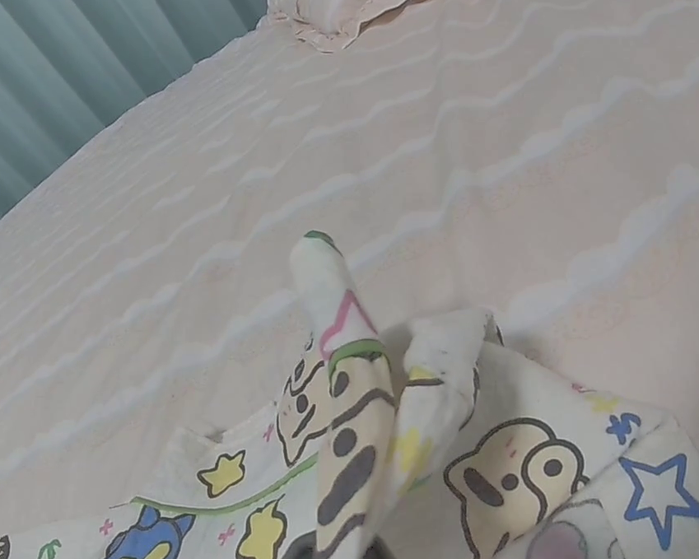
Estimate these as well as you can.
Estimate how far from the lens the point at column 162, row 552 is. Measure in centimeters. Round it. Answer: About 12 cm.
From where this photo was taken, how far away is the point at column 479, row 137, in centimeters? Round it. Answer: Roughly 24 cm from the viewpoint.
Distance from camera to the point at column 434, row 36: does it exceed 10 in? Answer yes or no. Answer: yes
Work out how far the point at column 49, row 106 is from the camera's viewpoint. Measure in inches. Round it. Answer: Roughly 49 in from the viewpoint.
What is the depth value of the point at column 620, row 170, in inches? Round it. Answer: I'd say 7 in.
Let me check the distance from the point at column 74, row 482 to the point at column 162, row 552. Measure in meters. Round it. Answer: That's roughly 0.12 m.
